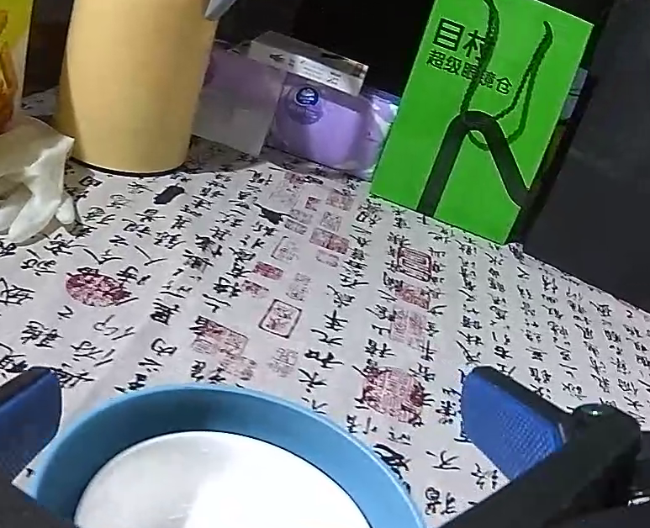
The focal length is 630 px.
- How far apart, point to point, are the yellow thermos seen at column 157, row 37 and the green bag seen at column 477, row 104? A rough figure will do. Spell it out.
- Fourteen inches
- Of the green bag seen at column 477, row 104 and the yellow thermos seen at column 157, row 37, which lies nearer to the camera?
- The yellow thermos
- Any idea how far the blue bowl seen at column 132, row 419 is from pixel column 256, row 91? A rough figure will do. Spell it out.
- Twenty-one inches
